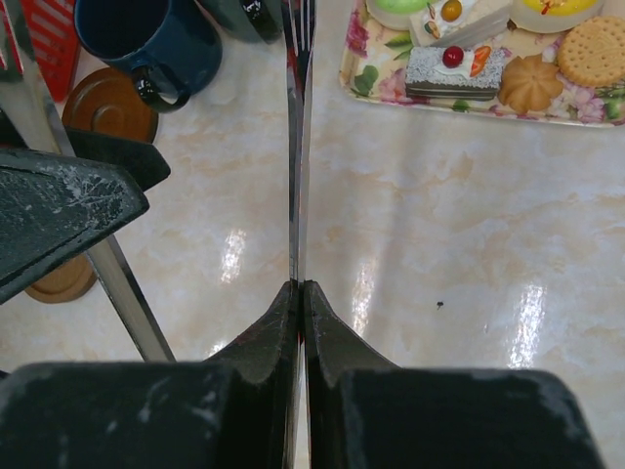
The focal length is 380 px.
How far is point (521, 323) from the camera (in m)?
0.273
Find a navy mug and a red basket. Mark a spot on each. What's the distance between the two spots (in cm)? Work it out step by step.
Navy mug: pixel (161, 41), depth ≈ 28.3 cm
Red basket: pixel (49, 17), depth ≈ 36.1 cm
Offset in the image plane ≈ 15.2 cm
Depth offset = 36.1 - 28.3 = 7.8 cm
Straight-line distance = √(offset in the image plane² + depth offset²) = √(15.2² + 7.8²) = 17.1 cm
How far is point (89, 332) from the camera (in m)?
0.373
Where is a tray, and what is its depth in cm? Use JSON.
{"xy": [372, 73], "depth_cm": 31.4}
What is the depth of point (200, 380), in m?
0.033
